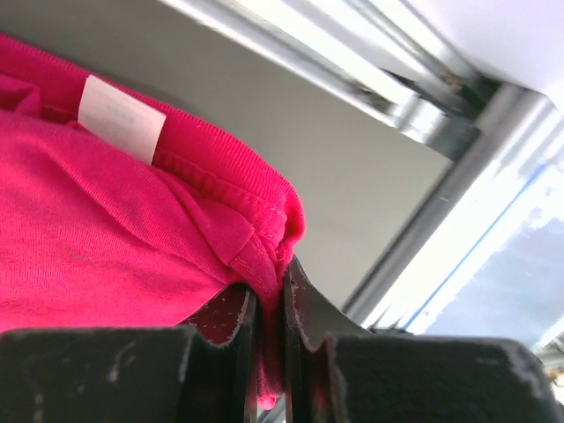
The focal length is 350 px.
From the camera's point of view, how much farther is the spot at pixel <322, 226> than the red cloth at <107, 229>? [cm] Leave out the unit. 9.3
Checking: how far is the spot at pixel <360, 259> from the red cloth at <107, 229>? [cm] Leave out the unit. 17.5
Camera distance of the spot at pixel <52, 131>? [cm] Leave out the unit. 10.9
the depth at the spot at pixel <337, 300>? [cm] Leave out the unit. 26.4
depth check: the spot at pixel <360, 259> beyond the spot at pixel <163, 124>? Yes.
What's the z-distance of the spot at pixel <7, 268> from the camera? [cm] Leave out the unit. 11.4
